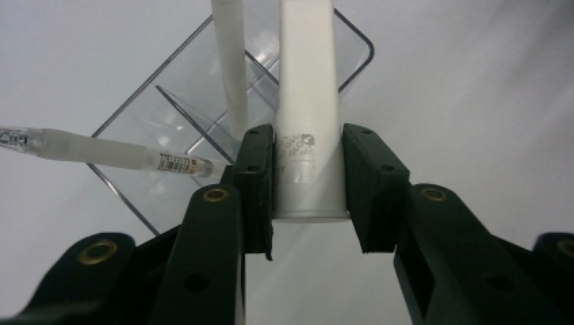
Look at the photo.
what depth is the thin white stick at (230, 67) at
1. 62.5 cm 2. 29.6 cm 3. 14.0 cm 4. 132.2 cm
3
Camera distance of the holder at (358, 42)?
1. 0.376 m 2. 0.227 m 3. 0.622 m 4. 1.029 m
2
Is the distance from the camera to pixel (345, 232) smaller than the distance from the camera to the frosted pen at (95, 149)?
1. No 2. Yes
1
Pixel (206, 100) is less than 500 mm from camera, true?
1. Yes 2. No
1
